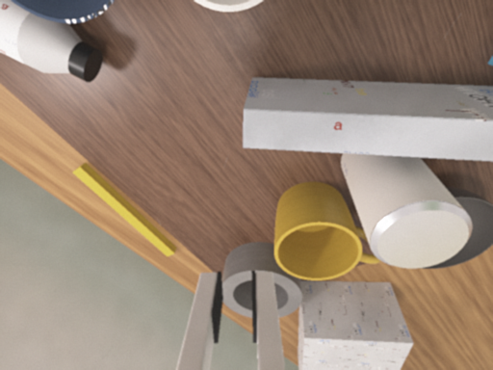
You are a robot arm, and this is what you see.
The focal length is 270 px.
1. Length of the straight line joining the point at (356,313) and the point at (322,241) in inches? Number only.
5
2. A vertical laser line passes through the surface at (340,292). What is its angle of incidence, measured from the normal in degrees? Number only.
90
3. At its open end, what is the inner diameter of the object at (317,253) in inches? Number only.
3
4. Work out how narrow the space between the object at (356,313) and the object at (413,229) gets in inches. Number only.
7
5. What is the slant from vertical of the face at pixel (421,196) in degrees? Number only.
0
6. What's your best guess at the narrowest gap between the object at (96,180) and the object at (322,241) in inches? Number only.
6
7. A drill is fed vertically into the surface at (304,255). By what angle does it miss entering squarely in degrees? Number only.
88
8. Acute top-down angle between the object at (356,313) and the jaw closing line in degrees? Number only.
86
